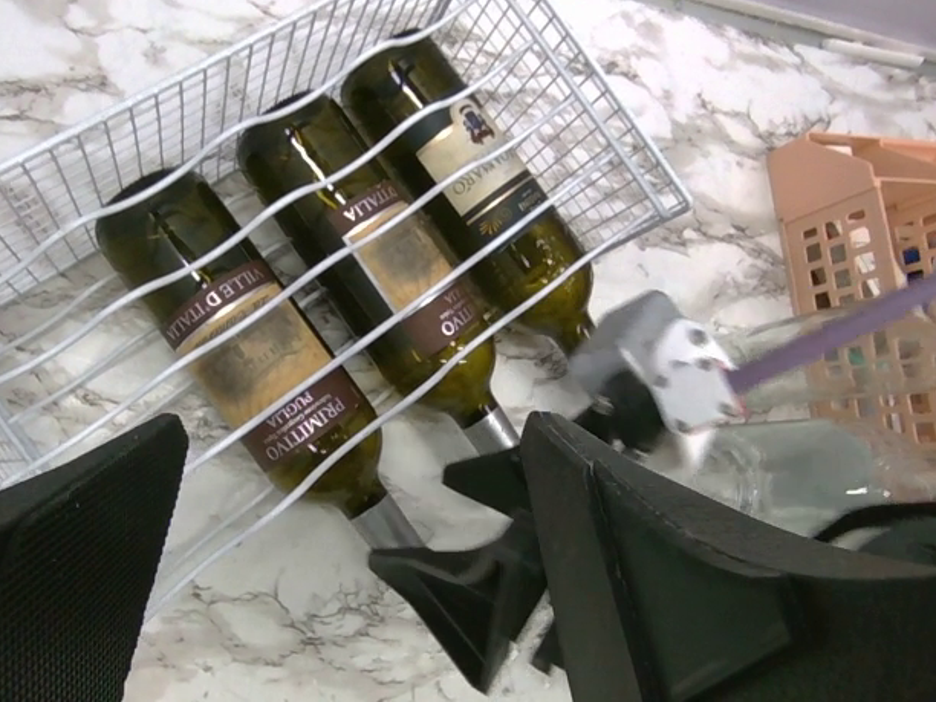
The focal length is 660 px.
1. Horizontally speaking, is the silver cap at (381, 525) between the wine bottle at (178, 224) and the left edge of the image?
no
2. If x increases rightward in the image, is the image x of the wine bottle at (178, 224) minus the image x of the silver cap at (381, 525) negative or positive?
negative
3. If you had to point to where the wine rack at (16, 357) is, would you point left or right of centre?
left
